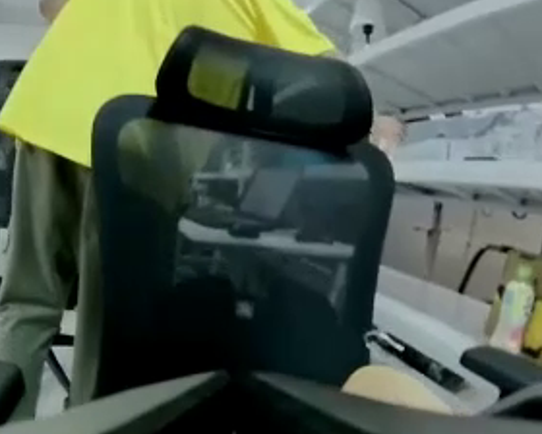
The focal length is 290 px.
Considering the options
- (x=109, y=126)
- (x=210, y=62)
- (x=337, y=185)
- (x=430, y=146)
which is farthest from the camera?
(x=430, y=146)

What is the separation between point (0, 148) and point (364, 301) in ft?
3.29

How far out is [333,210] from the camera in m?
0.47

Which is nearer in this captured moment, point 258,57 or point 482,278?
point 258,57

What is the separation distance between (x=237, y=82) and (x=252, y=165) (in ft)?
0.43

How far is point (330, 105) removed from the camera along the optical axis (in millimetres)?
469

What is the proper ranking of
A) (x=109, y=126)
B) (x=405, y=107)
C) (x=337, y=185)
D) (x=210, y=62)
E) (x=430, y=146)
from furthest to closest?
1. (x=430, y=146)
2. (x=405, y=107)
3. (x=337, y=185)
4. (x=210, y=62)
5. (x=109, y=126)

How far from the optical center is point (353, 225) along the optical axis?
48.1 cm

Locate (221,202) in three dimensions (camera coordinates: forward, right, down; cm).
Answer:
(40.9, -6.9, -2.1)

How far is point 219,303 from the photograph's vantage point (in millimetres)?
385

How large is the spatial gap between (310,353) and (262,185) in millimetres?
269

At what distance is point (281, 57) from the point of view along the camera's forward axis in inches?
18.00

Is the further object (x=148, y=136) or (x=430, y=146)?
(x=430, y=146)

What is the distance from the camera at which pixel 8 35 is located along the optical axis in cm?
218.7

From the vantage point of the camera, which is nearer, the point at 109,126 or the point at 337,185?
the point at 109,126

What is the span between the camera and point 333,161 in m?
0.49

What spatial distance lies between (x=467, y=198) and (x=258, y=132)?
105.4 cm

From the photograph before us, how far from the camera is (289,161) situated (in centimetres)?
46.2

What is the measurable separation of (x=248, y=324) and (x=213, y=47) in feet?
1.37

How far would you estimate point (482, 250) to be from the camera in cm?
117.6

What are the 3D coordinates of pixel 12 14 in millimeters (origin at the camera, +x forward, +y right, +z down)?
(2140, -2793, -2395)

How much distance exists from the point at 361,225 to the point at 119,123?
0.40 meters

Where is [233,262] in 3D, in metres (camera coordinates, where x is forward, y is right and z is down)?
(0.403, -0.052, 0.064)
